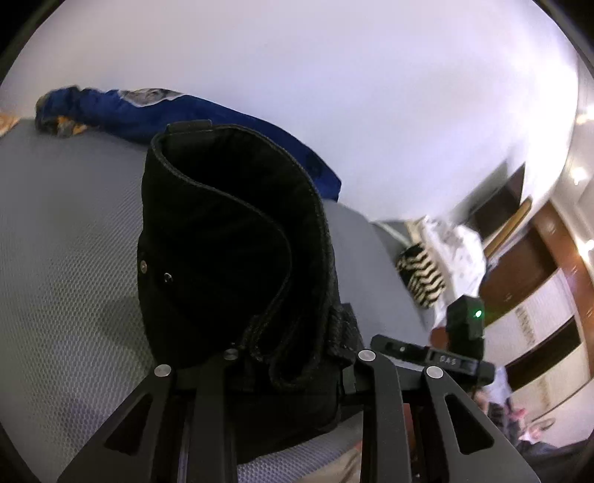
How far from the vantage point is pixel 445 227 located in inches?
44.47

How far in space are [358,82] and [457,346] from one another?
60.3 centimetres

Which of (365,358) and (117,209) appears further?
(117,209)

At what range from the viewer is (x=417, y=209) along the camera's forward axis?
1.027m

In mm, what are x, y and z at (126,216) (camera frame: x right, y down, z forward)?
(-236, -48, 251)

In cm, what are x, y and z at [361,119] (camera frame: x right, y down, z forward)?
(18.2, -37.0, 55.4)

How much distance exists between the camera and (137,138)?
0.318m

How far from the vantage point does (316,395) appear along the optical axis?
7.2cm

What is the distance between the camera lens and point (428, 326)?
0.798m

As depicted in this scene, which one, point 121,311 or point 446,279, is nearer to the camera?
point 121,311

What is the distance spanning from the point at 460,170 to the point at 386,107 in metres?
0.641

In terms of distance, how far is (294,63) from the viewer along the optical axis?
15.22 inches

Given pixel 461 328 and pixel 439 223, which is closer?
pixel 461 328

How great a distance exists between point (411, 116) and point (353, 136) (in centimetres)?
22.3

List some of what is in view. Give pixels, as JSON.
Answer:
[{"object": "black pants", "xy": [237, 252]}, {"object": "grey mesh bed", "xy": [66, 297]}]

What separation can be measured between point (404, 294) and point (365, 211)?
1.291 feet

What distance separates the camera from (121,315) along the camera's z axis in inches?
7.33

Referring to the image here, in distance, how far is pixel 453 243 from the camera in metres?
1.097
